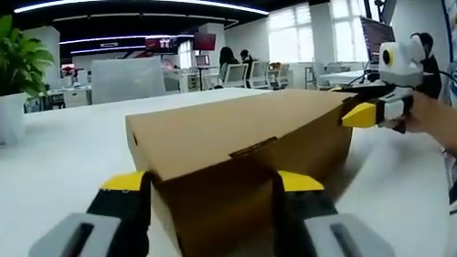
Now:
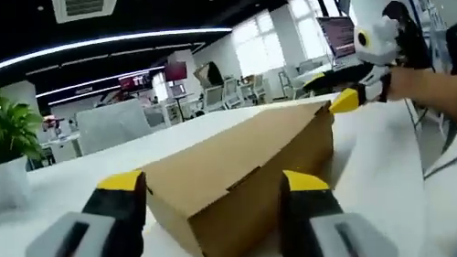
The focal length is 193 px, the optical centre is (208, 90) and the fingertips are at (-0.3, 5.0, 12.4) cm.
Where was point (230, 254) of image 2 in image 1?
[208, 244]
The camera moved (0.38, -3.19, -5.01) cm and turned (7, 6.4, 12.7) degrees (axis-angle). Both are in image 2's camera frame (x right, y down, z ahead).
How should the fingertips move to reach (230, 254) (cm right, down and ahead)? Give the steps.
Match in image 1: (208, 244)
Lens distortion: too large to triangulate
Depth by eye ≈ 13.4 cm
Right of the camera ≈ 2.2 cm
Down from the camera ≈ 15.7 cm
Offset = (right, down, depth) - fingertips = (2.2, 15.7, 13.4) - (-0.3, 5.0, 12.4) = (2.5, 10.7, 1.0) cm
Between the fingers? no
